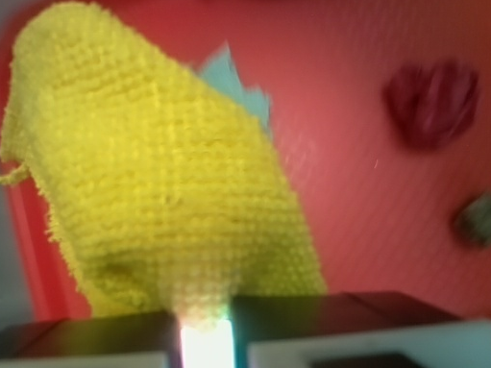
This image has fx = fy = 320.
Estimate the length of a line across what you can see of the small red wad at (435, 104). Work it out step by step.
Physical size: about 5.0 cm
Edge pixels: (385, 109), (477, 101)
Size in pixels = sqrt((477 - 385)^2 + (109 - 101)^2) = 92 px
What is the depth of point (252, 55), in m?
0.201
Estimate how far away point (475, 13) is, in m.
0.185
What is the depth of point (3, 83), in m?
0.212
